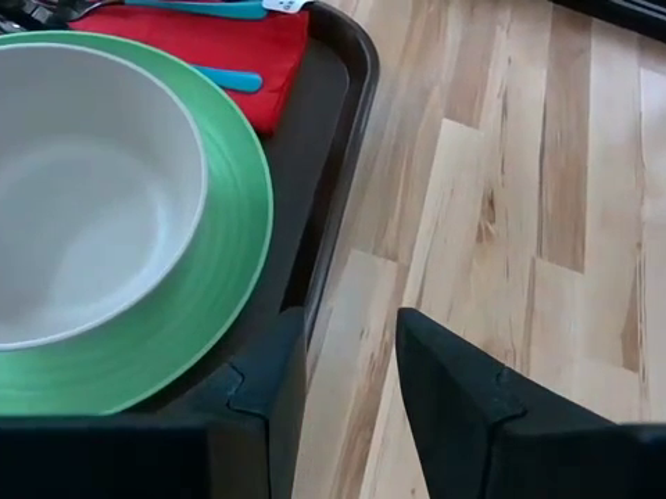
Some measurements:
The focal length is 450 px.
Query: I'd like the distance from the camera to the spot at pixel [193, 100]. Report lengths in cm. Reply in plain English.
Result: Seen from the camera, the spot at pixel [193, 100] lies at a depth of 28.4 cm.
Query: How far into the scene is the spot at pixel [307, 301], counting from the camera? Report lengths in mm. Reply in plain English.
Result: In this image, the depth of the spot at pixel [307, 301] is roughly 282 mm.
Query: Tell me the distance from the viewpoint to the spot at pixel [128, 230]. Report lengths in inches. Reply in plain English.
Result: In this image, the depth of the spot at pixel [128, 230] is roughly 10.7 in.
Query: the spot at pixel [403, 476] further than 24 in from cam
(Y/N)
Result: N
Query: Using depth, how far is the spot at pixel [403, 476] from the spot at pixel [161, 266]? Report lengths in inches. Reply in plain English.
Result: The estimated distance from the spot at pixel [161, 266] to the spot at pixel [403, 476] is 7.4 in.
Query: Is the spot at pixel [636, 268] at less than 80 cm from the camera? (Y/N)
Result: Y
